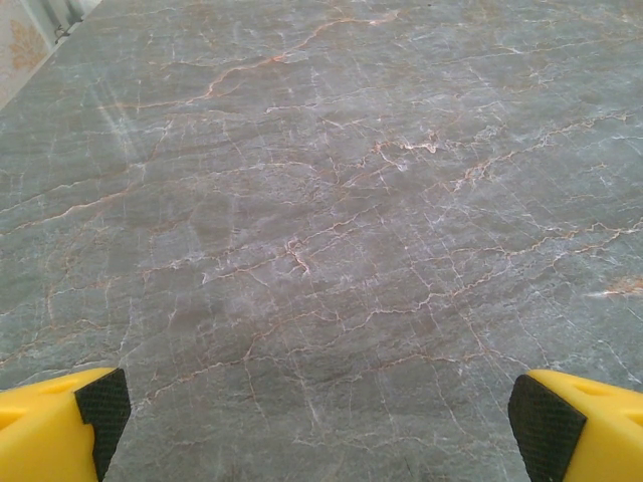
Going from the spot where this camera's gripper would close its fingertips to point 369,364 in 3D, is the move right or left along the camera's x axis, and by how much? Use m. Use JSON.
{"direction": "right", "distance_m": 0.020}

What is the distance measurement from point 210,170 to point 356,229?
9.6 cm

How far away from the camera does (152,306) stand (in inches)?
7.10

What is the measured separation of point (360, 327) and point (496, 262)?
0.074m

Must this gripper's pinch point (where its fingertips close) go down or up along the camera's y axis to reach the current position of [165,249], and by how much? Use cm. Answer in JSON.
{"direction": "up", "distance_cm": 3.1}

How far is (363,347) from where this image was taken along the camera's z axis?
16.5cm

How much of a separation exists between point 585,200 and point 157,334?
8.83 inches

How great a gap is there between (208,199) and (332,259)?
0.080 meters

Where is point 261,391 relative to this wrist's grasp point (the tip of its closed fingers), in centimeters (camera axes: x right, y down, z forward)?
(-2.3, 2.4, 6.2)

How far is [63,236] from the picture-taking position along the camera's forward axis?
208 millimetres

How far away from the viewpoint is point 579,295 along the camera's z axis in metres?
0.175

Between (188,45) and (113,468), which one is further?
(188,45)

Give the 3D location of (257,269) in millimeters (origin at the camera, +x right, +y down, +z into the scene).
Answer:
(-28, 13, 190)

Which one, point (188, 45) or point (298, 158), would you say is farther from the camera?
point (188, 45)

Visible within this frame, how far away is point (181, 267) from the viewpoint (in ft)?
0.633

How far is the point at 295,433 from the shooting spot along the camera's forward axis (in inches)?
5.75

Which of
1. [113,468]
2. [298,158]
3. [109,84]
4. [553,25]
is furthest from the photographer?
[553,25]

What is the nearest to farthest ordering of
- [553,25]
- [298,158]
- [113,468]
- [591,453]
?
1. [591,453]
2. [113,468]
3. [298,158]
4. [553,25]

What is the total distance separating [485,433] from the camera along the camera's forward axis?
143mm

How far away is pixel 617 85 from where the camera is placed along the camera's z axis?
26.8 centimetres

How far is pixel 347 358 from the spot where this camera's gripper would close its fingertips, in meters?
0.071

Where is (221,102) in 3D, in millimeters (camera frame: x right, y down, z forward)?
(-66, -97, 275)

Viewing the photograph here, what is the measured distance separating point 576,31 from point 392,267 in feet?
0.919

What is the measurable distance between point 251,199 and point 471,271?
0.120 meters

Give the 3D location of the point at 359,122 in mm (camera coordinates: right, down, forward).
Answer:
(28, -78, 256)

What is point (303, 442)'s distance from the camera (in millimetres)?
144

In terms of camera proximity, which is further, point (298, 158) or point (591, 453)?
point (298, 158)
